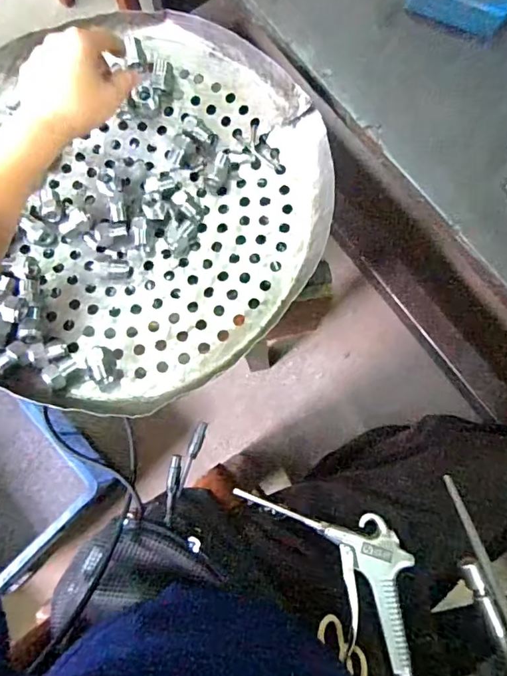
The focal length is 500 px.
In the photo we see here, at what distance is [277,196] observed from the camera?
473 mm

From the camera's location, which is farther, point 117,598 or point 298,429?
point 298,429

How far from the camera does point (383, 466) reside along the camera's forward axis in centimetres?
58.4

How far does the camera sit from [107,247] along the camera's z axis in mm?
473

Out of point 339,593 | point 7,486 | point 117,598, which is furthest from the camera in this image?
point 7,486

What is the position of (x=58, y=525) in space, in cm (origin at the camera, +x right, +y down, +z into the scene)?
(-30.0, 28.5, 77.5)

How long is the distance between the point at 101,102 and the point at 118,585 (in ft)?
1.316

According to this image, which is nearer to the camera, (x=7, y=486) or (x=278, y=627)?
(x=278, y=627)

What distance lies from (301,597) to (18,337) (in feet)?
1.111

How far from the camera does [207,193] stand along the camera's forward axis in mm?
488

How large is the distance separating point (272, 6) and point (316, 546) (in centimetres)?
52.3

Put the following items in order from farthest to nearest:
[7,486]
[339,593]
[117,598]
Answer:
[7,486]
[339,593]
[117,598]

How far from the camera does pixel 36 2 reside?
1135mm

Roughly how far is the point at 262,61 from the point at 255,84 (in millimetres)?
21

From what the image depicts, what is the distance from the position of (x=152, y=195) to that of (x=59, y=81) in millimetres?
120

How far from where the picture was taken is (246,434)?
3.196ft

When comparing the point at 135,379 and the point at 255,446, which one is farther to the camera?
the point at 255,446

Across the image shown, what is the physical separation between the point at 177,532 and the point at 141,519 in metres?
0.034

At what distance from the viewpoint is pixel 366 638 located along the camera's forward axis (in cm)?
43.7

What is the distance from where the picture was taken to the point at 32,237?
1.513 feet

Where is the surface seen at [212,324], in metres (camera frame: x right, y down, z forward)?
(-0.038, -0.013, 0.450)

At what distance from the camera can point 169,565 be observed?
17.56 inches

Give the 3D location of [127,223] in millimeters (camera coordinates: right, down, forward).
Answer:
(-120, -110, 470)
